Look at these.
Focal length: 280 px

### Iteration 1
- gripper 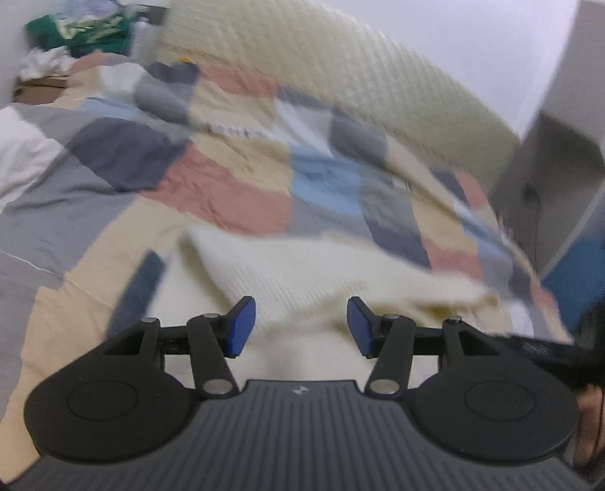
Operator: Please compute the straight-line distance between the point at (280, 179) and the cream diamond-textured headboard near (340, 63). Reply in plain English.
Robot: Straight-line distance, the point at (280, 179) to the cream diamond-textured headboard near (340, 63): 683mm.
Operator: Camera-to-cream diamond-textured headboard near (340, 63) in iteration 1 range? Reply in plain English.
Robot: The distance from the camera to the cream diamond-textured headboard near (340, 63) in iteration 1 comes out to 957mm.
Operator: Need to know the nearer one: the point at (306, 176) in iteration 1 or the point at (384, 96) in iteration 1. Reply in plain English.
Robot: Measured from the camera, the closer of the point at (306, 176) in iteration 1 and the point at (384, 96) in iteration 1 is the point at (306, 176) in iteration 1.

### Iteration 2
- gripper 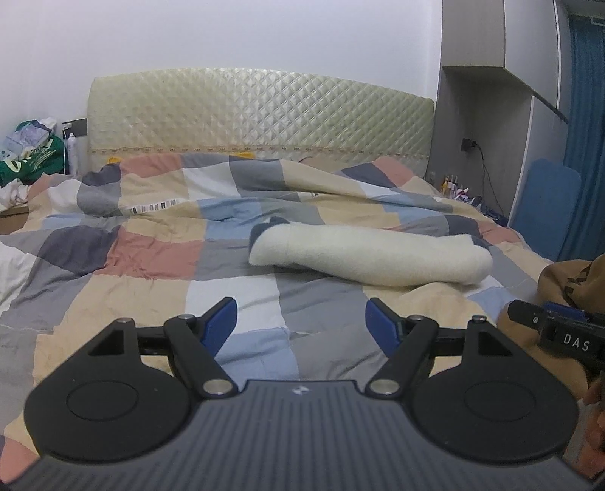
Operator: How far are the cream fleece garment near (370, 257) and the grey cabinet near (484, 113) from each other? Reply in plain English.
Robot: Measured point to point, the cream fleece garment near (370, 257) and the grey cabinet near (484, 113) are 1692mm apart.
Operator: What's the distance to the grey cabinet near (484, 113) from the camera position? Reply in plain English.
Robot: The grey cabinet near (484, 113) is at a depth of 1491mm.
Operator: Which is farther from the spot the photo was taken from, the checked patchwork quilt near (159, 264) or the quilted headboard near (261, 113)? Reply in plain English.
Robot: Of the checked patchwork quilt near (159, 264) and the quilted headboard near (261, 113), the more remote from the camera is the quilted headboard.
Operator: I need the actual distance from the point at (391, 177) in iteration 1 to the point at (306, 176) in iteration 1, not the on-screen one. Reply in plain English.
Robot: The straight-line distance between the point at (391, 177) in iteration 1 and the point at (306, 176) in iteration 1 is 268mm.
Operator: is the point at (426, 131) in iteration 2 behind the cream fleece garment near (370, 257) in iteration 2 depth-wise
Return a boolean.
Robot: True
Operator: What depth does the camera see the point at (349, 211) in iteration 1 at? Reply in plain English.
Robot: The z-distance from the camera to the point at (349, 211) in iteration 1 is 613mm.
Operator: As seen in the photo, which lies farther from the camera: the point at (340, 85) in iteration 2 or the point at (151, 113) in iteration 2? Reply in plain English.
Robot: Of the point at (340, 85) in iteration 2 and the point at (151, 113) in iteration 2, the more distant from the viewpoint is the point at (340, 85) in iteration 2.
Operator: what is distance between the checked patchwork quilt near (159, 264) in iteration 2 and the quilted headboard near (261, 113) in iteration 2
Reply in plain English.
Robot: The real-world distance between the checked patchwork quilt near (159, 264) in iteration 2 and the quilted headboard near (261, 113) in iteration 2 is approximately 899mm.
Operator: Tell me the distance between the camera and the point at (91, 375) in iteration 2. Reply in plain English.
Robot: The scene depth at the point at (91, 375) in iteration 2 is 53mm.
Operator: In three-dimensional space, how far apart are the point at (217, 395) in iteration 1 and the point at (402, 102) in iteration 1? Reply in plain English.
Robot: The vector from the point at (217, 395) in iteration 1 to the point at (402, 102) in iteration 1 has a length of 1255mm.
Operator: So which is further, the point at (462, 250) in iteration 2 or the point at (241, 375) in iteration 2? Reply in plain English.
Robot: When the point at (462, 250) in iteration 2 and the point at (241, 375) in iteration 2 are compared by camera distance, the farther is the point at (462, 250) in iteration 2.
